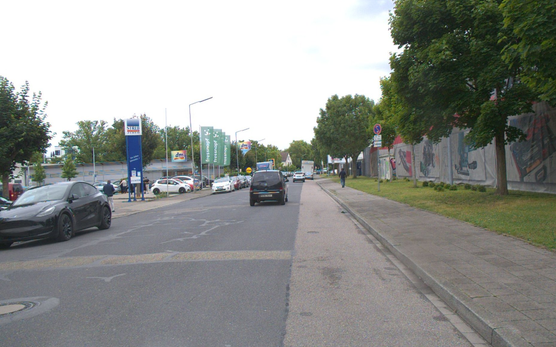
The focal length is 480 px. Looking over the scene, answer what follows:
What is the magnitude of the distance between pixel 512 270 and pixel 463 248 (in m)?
1.87

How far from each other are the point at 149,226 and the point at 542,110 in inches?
589

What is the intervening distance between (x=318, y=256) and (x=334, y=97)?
55.1 metres

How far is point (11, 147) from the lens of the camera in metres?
22.6

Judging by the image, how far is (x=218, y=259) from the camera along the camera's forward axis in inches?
340

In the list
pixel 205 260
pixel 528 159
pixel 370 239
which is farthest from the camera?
pixel 528 159

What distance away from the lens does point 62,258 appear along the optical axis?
32.5ft

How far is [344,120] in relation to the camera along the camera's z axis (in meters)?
58.9

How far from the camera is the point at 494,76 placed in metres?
14.2

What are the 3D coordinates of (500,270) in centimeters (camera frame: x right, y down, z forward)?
(303, 126, 657)

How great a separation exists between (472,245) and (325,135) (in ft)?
171

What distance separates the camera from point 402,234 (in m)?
10.6

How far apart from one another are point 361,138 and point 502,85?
149 ft

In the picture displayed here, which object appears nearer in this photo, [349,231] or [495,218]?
[495,218]

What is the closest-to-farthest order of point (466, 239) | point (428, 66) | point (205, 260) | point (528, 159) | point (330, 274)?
point (330, 274) → point (205, 260) → point (466, 239) → point (428, 66) → point (528, 159)

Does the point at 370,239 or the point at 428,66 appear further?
the point at 428,66

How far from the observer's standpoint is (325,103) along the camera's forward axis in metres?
63.7

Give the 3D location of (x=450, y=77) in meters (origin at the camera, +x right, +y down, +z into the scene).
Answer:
(5.45, -2.90, 15.20)

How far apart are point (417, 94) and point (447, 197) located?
4070 millimetres

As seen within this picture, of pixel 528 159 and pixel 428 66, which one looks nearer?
pixel 428 66

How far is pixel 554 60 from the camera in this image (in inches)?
344

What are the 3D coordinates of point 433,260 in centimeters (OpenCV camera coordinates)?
(245, 131, 759)

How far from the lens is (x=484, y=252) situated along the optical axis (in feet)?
25.7
